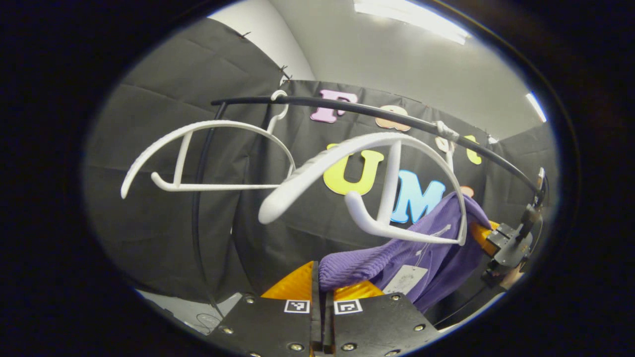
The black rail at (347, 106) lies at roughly 22.9 centimetres from the camera.
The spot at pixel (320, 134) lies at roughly 102.3 centimetres from the camera.
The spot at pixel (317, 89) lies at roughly 110.3 centimetres from the camera.
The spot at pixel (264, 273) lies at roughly 84.8 centimetres from the camera.
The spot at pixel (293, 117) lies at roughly 106.0 centimetres from the camera.
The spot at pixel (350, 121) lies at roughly 101.4 centimetres from the camera.
